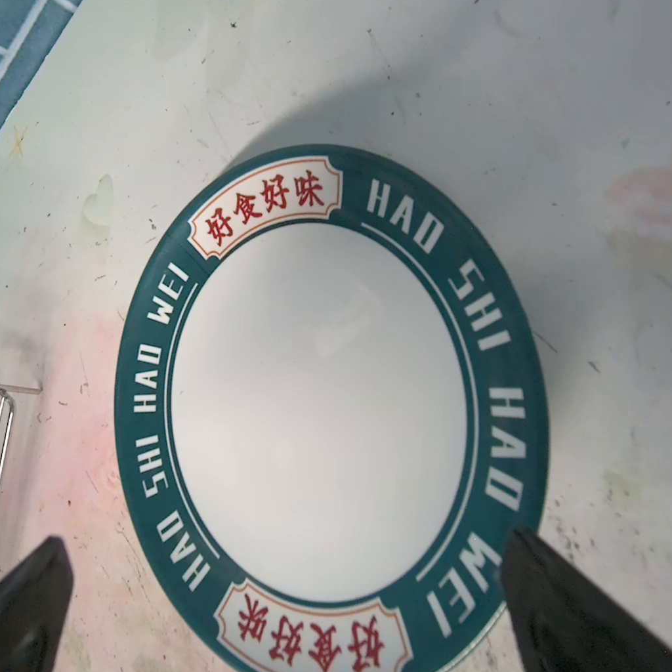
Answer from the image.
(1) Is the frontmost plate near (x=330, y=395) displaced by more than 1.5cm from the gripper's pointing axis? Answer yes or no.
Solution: yes
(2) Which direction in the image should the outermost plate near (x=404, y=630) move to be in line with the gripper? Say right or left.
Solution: left
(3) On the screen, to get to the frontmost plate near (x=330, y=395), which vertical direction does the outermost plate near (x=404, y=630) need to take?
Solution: up
